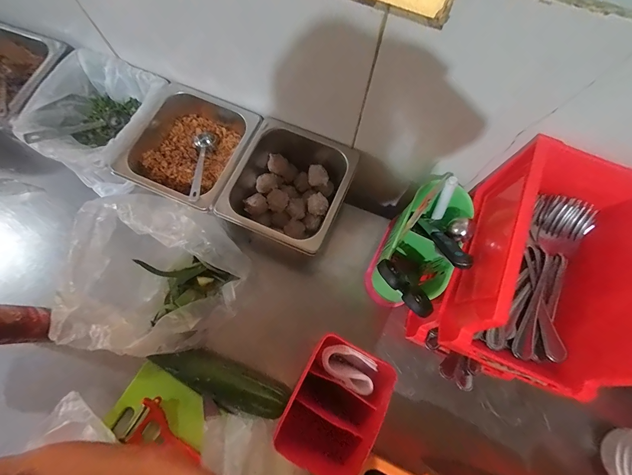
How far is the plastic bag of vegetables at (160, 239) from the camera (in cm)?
41.3
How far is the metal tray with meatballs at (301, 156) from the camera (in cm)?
46.8
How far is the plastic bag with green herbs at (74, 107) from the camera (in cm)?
47.9
